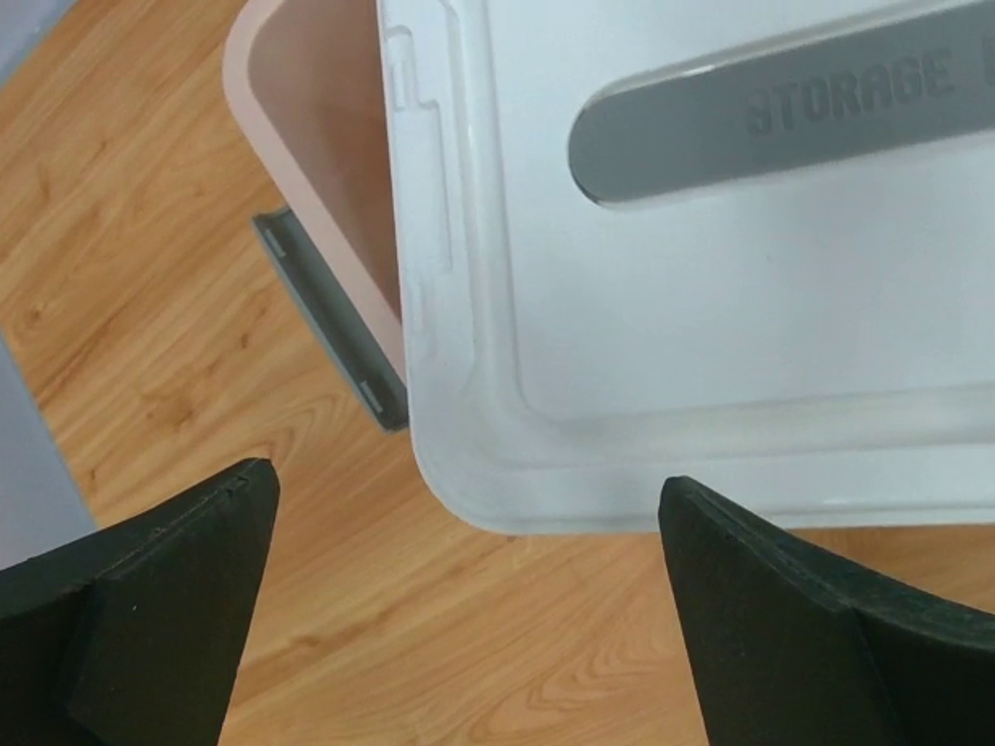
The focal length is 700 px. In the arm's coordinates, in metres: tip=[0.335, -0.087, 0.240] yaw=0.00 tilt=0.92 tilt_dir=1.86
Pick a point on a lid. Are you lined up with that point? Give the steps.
Lid: at (772, 227)
Going straight down, the gripper lands at: (551, 456)
Offset right in the picture ≈ 0.062 m
Offset up in the picture ≈ 0.065 m
Picture right, in the arm's axes = (cos(yaw), sin(yaw)) = (cos(0.00), sin(0.00)) = (1.000, 0.000)
Picture up, in the arm's axes = (-sin(yaw), cos(yaw)) = (0.000, 1.000)
Move = offset right * picture right + offset up * picture up = 0.062 * (1.000, 0.000) + 0.065 * (0.000, 1.000) = (0.062, 0.065) m
Target = tip + move = (0.335, -0.087) + (0.062, 0.065) = (0.397, -0.022) m
Length of the move = sqrt(0.062^2 + 0.065^2) = 0.090 m
Lined up (within 0.02 m)? 0.090 >= 0.02, so no
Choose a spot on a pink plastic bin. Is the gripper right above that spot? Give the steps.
Pink plastic bin: at (300, 64)
Going straight down, the gripper lands at: (551, 456)
Offset right in the picture ≈ -0.113 m
Offset up in the picture ≈ 0.151 m
Picture right, in the arm's axes = (cos(yaw), sin(yaw)) = (cos(0.00), sin(0.00)) = (1.000, 0.000)
Picture up, in the arm's axes = (-sin(yaw), cos(yaw)) = (0.000, 1.000)
Move = offset right * picture right + offset up * picture up = -0.113 * (1.000, 0.000) + 0.151 * (0.000, 1.000) = (-0.113, 0.151) m
Target = tip + move = (0.335, -0.087) + (-0.113, 0.151) = (0.222, 0.064) m
Length of the move = sqrt((-0.113)^2 + 0.151^2) = 0.189 m
Lined up (within 0.02 m)? 0.189 >= 0.02, so no
